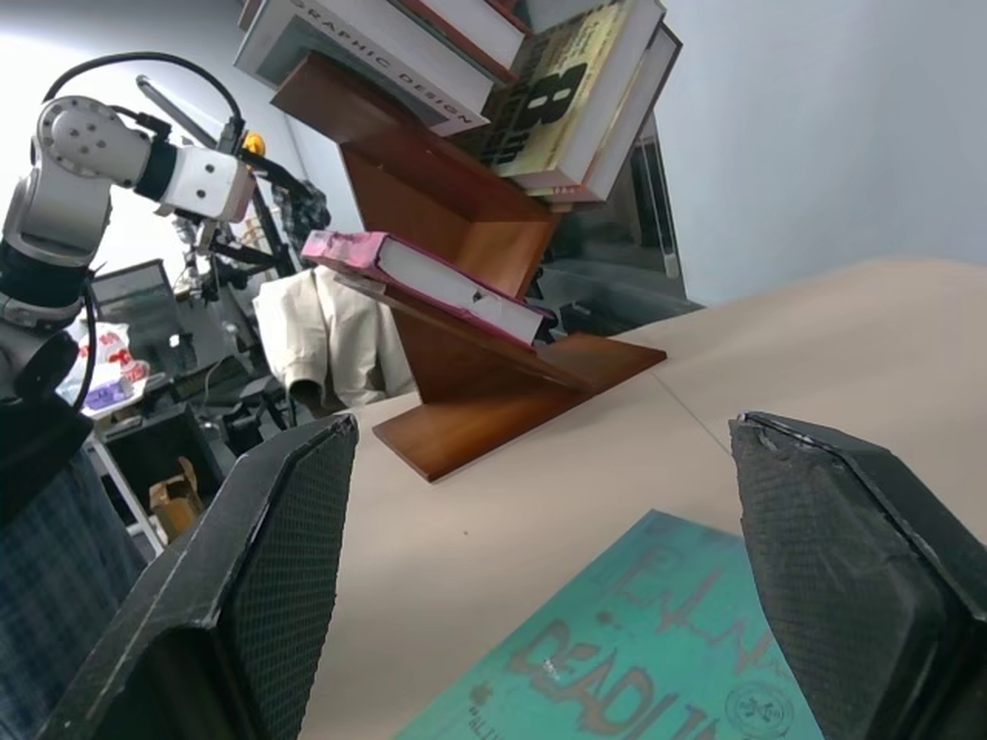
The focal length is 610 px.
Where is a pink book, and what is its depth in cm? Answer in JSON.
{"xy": [381, 258], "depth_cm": 44.9}
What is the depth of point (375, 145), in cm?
54.9
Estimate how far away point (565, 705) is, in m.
0.267
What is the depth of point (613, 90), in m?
0.507
